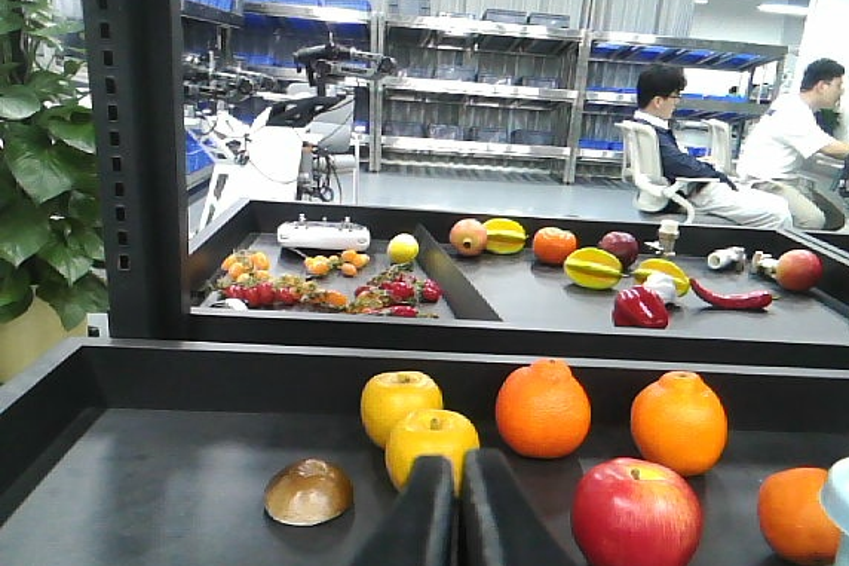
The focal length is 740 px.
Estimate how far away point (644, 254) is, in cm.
156.7
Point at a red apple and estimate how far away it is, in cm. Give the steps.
Location: (634, 513)
Edges: (574, 506), (699, 537)
Apparent size = √((699 − 574)² + (537 − 506)²) = 129 px
Actual size ≈ 9.2 cm
Distance = focal length × actual size ÷ apparent size = 740 × 9.2 ÷ 129 = 52.8 cm
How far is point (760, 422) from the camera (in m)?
0.84
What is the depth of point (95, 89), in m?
0.71
